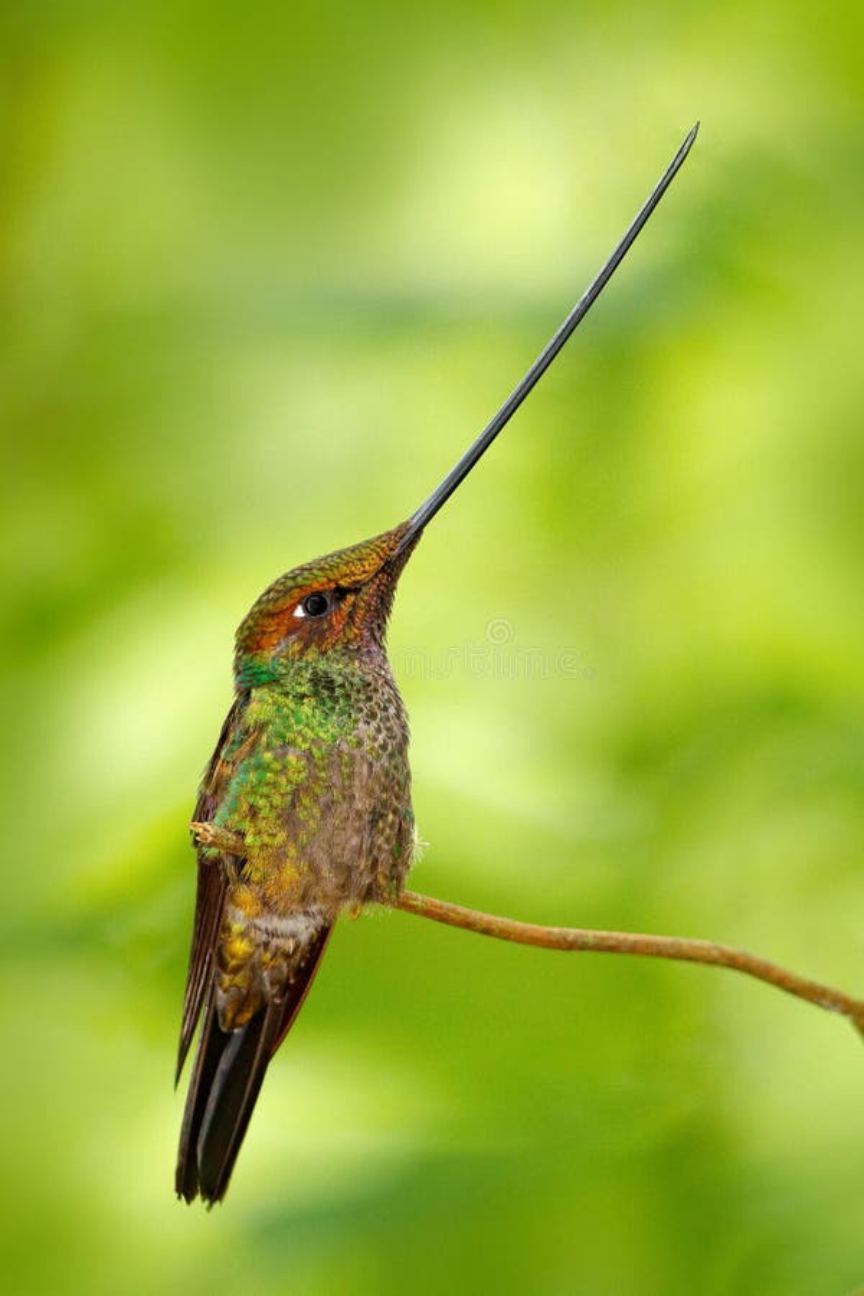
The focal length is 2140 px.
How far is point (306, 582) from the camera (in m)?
0.353
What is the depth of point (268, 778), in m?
0.351
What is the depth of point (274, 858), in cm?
35.0
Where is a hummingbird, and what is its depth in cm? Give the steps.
Pixel: (306, 797)
Opposite edges: (176, 1185), (694, 131)
Size in pixels = √((694 − 176)² + (1185 − 131)²) = 1174 px
True size ≈ 19.5 cm
Distance = focal length × true size ÷ size in pixels = 2140 × 19.5 ÷ 1174 = 35.5 cm
